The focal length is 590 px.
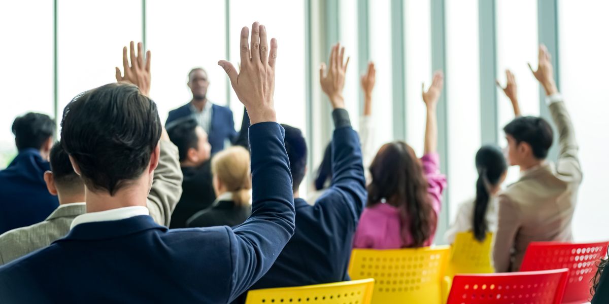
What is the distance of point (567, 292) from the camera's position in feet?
8.73

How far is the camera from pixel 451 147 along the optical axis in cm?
592

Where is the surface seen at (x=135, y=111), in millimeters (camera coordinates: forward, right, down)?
(1097, -314, -76)

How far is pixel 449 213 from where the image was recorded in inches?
233

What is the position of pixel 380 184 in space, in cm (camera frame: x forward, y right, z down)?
(309, 40, 17)

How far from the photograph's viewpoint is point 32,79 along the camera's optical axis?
589 centimetres

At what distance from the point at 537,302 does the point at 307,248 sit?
0.82 meters

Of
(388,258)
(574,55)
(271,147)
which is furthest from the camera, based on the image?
(574,55)

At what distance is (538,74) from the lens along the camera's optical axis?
3459 millimetres

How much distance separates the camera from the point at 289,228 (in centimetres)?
125

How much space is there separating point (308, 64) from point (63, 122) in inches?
280

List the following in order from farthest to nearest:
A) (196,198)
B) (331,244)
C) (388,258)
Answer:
(196,198)
(388,258)
(331,244)

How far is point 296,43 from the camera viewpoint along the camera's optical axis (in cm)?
803

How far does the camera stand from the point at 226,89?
7.23m

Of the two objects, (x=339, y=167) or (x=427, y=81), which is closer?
(x=339, y=167)

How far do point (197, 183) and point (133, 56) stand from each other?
1818 millimetres

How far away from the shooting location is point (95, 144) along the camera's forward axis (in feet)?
3.50

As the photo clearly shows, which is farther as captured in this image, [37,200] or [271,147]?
[37,200]

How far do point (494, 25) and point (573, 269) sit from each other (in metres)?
3.28

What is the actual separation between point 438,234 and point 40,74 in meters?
4.35

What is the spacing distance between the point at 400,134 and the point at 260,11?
8.03 feet

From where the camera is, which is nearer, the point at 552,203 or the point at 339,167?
the point at 339,167

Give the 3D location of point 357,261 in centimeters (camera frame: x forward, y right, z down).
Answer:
(269, 24, 50)
